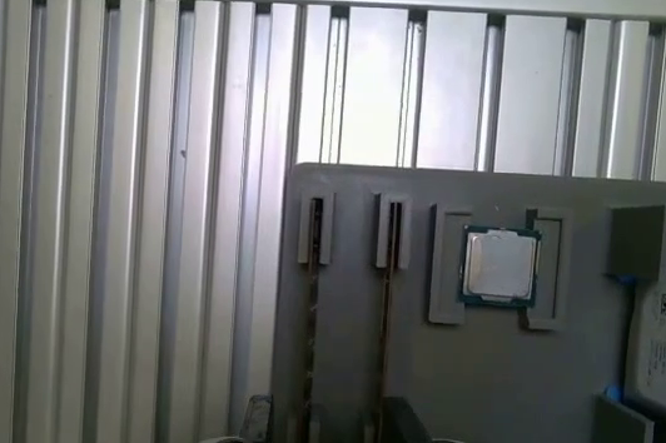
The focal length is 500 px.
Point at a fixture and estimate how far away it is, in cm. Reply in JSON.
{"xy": [482, 378], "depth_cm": 24.4}
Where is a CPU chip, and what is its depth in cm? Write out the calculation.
Position in the image: (500, 267)
Endpoints: (496, 306), (503, 230)
Size in the image = sqrt((503 - 496)^2 + (306 - 230)^2) = 76 px
Actual size: about 3.6 cm
Depth = focal length * actual size / size in the image = 500 * 3.6 / 76 = 23.7 cm
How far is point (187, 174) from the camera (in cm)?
25.5
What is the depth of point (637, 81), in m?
0.240
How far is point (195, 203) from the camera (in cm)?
25.5
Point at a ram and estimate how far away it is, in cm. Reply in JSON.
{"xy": [313, 233], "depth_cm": 23.4}
